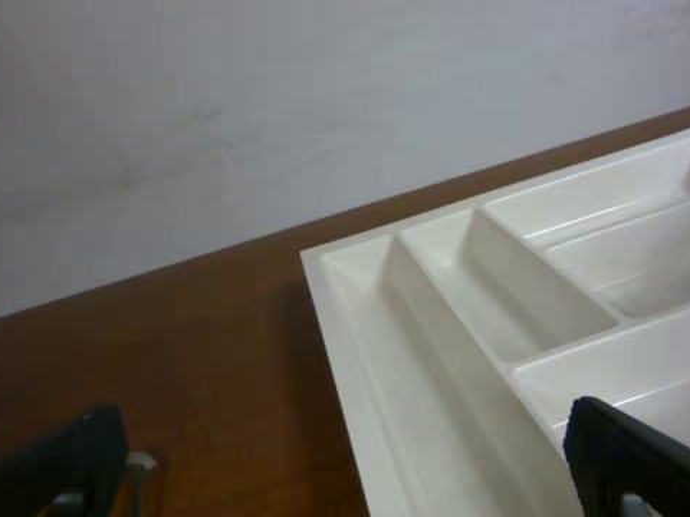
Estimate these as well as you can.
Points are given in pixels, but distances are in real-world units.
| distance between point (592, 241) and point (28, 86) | 22.6 inches |
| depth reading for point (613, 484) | 3.2 inches |
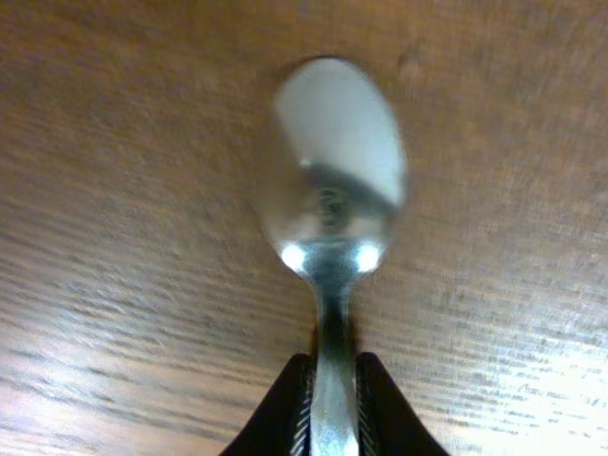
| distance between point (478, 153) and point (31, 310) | 4.3 inches |
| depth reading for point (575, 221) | 3.4 inches |
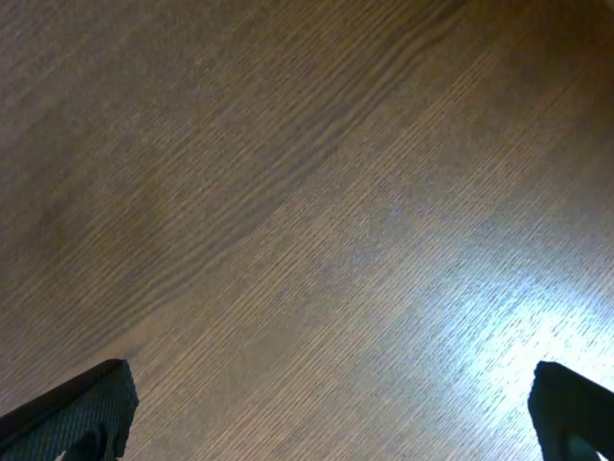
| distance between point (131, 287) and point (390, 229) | 6.2 inches |
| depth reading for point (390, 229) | 10.0 inches |
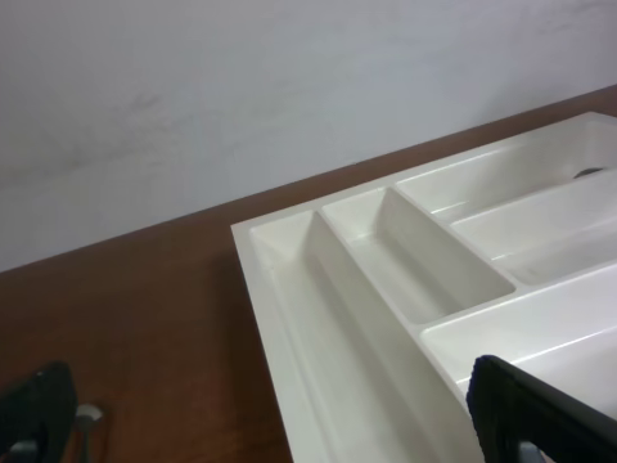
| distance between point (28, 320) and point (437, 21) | 25.5 inches |
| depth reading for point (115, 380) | 13.6 inches |
